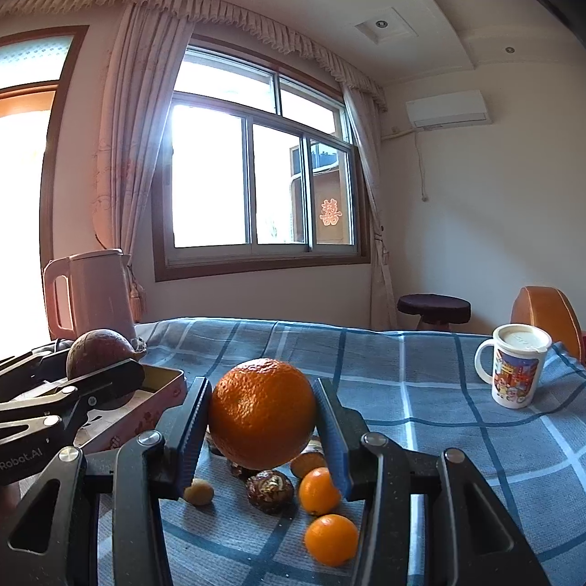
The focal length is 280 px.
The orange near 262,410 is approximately 1.6 in in width.
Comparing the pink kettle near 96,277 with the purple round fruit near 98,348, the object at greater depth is the pink kettle.
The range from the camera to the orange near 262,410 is 3.8 in.
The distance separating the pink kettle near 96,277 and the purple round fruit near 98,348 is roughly 16.1 in.
